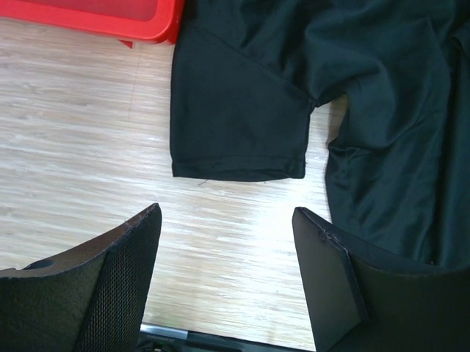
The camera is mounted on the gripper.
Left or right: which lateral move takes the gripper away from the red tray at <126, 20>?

Right

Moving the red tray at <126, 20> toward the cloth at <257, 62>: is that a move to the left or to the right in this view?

Right

